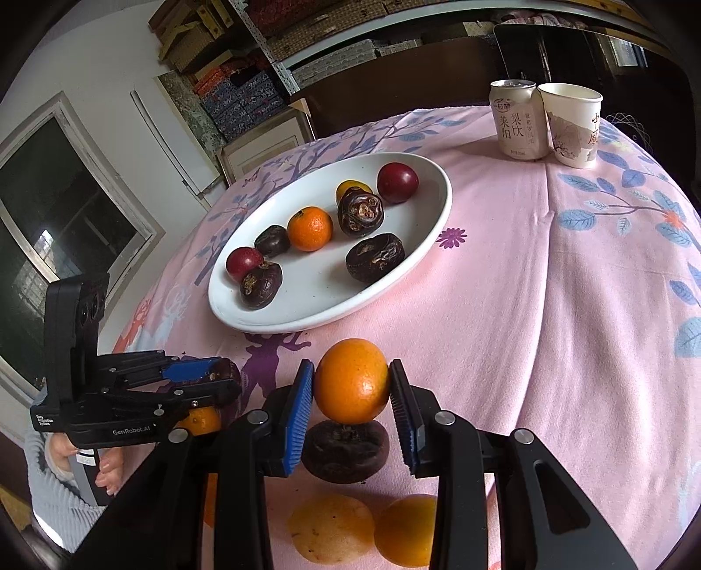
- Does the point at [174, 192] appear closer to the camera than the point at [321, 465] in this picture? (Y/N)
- N
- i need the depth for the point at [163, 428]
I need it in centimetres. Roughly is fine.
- about 12cm
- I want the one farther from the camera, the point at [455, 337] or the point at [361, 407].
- the point at [455, 337]
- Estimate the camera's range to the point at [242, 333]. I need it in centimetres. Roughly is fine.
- about 24cm
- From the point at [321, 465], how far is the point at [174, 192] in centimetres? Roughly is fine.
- about 155cm
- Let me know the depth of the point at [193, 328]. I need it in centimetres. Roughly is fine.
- about 29cm
